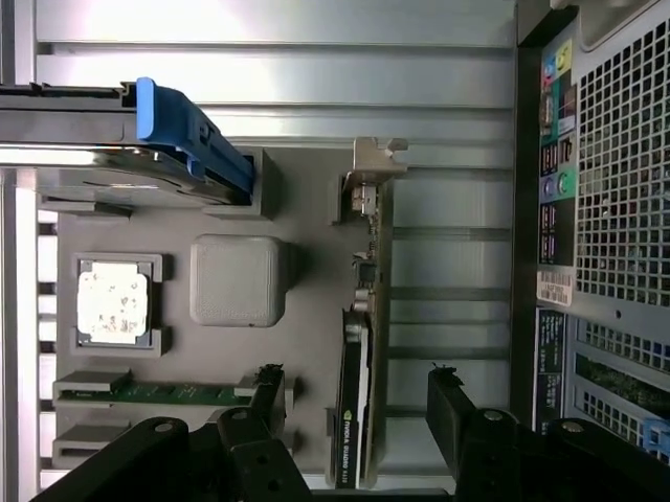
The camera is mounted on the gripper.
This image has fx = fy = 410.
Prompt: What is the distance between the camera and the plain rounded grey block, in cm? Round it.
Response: 13 cm.

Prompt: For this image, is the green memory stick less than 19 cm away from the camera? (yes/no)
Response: No.

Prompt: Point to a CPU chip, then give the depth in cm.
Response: (x=112, y=302), 25 cm

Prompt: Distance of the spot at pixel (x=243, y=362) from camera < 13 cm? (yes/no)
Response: No.

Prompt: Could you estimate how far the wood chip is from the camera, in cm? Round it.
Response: I don't see the wood chip anywhere in the frame.

